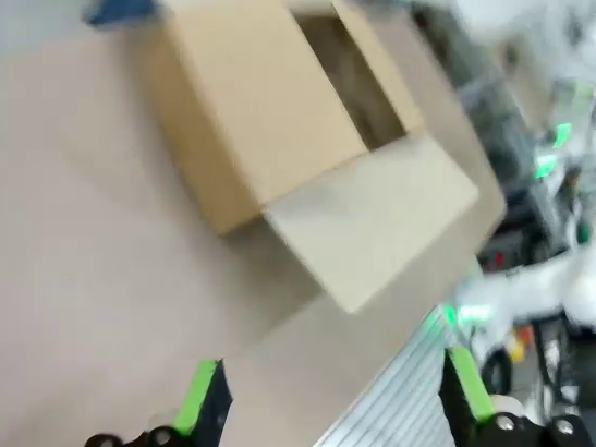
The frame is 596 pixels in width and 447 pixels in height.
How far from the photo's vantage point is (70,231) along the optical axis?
1.145 ft

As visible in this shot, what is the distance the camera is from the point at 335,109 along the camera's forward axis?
42.3 cm

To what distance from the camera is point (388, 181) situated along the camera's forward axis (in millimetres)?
481

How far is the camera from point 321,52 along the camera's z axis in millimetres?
646

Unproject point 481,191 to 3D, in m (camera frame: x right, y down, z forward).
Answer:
(0.432, -0.080, 0.867)

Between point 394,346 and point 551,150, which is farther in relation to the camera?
point 551,150

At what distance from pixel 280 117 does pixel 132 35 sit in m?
0.24

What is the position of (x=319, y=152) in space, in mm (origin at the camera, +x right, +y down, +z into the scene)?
(22, -73, 398)

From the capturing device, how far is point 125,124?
0.41 metres

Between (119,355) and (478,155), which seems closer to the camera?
(119,355)

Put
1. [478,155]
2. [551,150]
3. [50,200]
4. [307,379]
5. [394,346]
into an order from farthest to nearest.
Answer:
[551,150] → [478,155] → [394,346] → [307,379] → [50,200]

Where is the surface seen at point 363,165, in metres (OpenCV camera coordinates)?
(0.079, -0.071, 0.472)

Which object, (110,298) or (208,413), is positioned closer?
(208,413)

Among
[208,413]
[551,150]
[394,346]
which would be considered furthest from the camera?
[551,150]

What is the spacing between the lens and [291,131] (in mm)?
398

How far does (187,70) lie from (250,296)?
25.7cm

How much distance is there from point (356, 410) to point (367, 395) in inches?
1.55

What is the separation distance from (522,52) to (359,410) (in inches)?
87.07

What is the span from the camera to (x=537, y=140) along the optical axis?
1.64 meters

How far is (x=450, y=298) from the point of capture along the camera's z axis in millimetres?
895

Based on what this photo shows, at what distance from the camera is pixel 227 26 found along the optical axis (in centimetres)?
40.6

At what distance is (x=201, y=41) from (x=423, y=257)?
0.49m

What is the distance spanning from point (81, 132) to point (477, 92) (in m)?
1.77
